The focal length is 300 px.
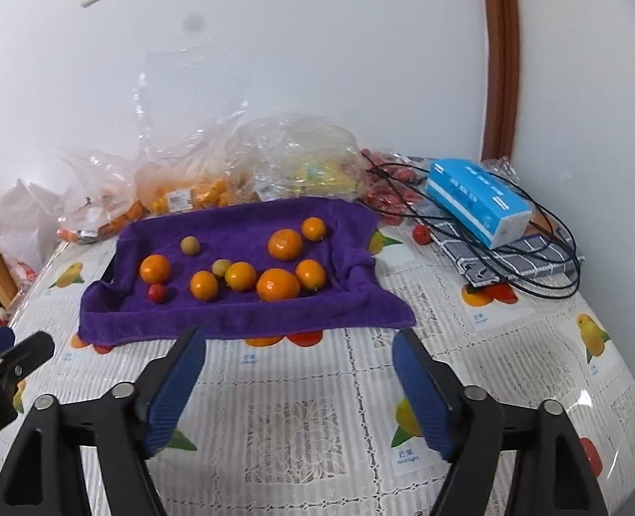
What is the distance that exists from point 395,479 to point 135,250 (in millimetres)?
429

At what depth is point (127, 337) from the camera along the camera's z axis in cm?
27.8

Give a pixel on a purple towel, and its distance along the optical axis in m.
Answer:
(244,316), 0.281 m

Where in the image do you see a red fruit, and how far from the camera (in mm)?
[421, 233], 389 mm

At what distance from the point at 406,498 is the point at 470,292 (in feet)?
0.770

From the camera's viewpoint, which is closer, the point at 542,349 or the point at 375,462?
the point at 375,462

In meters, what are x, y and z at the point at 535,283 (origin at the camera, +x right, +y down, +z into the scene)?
(0.273, 0.032, 0.299)

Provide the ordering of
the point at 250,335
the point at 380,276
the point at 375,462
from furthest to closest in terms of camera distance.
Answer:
the point at 380,276, the point at 250,335, the point at 375,462

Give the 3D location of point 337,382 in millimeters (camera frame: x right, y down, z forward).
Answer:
(19, 112, 251)

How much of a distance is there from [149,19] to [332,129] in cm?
45.5

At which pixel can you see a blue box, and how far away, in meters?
(478, 194), 0.355 meters

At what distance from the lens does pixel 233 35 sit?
1.364 ft

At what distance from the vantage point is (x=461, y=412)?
0.208 feet

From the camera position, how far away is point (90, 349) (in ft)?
0.893

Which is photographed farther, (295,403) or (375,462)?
(295,403)

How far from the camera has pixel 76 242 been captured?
44.4 centimetres

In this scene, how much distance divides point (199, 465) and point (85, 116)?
684 millimetres

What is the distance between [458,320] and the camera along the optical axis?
0.952 feet

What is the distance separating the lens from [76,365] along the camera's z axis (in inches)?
9.94

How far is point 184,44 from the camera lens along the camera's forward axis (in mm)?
410
